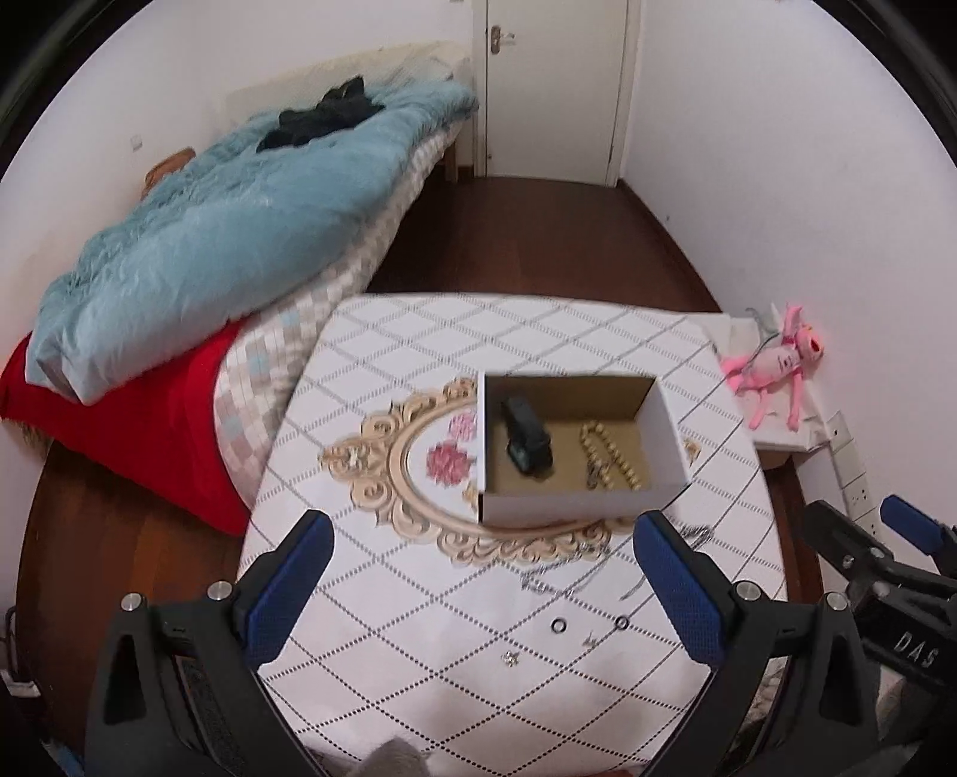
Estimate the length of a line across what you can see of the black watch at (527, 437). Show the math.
Real size ≈ 8.2 cm
Endpoints: (521, 394), (533, 479)
Size in the image = √((533 - 521)² + (479 - 394)²) = 86 px
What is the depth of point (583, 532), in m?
0.307
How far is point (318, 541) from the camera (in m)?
0.094
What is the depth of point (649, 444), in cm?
34.1
